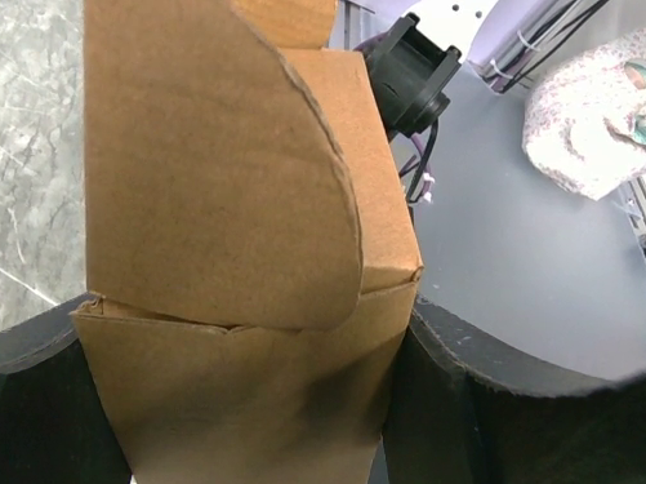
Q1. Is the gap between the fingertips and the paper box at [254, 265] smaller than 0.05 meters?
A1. no

